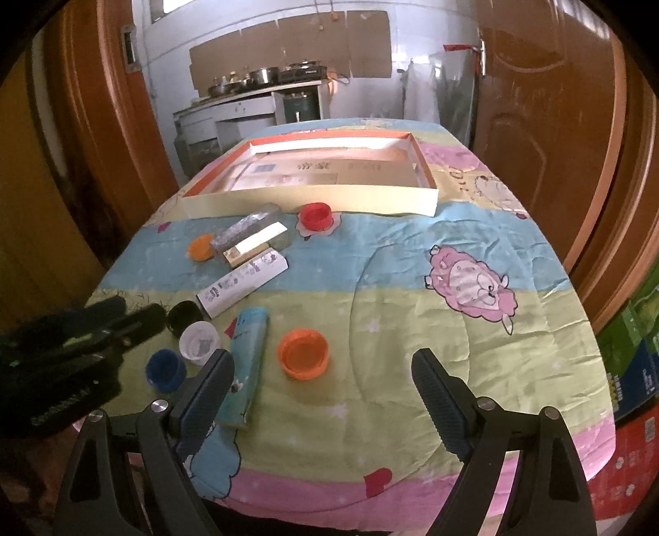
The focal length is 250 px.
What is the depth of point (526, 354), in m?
0.129
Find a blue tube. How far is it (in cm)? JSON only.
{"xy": [247, 363], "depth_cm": 14.1}
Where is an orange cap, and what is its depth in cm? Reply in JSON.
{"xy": [304, 353], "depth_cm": 14.8}
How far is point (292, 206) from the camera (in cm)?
25.8
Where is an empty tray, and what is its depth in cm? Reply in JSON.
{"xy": [370, 199], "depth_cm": 23.8}
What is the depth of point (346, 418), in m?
0.123
